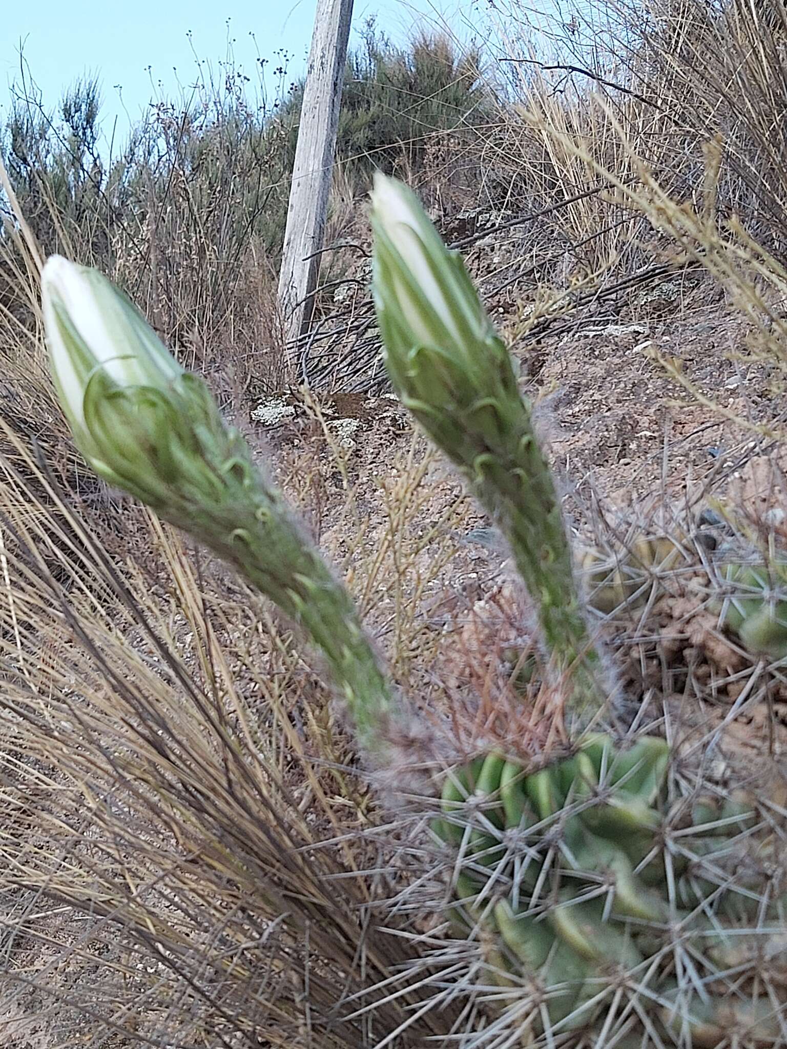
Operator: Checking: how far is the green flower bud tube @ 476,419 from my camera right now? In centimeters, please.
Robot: 37.7 cm.
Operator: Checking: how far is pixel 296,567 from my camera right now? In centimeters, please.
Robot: 40.8 cm.
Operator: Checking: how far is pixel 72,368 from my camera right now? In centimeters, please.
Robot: 36.3 cm.
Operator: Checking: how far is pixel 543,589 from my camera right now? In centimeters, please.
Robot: 43.3 cm.
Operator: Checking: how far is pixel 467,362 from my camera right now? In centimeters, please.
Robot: 36.4 cm.
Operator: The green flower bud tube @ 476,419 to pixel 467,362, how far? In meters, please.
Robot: approx 0.019 m
